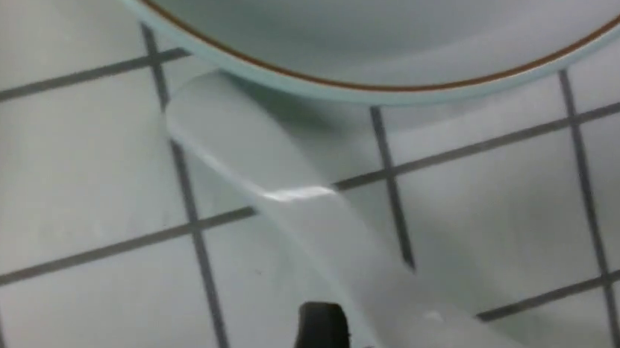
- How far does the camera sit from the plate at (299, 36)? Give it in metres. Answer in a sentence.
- Measured from the camera, the plate at (299, 36) is 0.137m away.
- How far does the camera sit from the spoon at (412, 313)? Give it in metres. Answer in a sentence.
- Measured from the camera, the spoon at (412, 313) is 0.157m away.
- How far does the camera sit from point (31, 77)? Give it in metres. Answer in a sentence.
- Measured from the camera, point (31, 77) is 0.140m away.
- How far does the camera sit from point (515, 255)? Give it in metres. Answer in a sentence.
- Measured from the camera, point (515, 255) is 0.164m away.
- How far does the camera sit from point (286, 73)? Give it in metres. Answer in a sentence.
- Measured from the camera, point (286, 73) is 0.134m away.
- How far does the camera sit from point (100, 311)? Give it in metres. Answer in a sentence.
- Measured from the camera, point (100, 311) is 0.143m away.
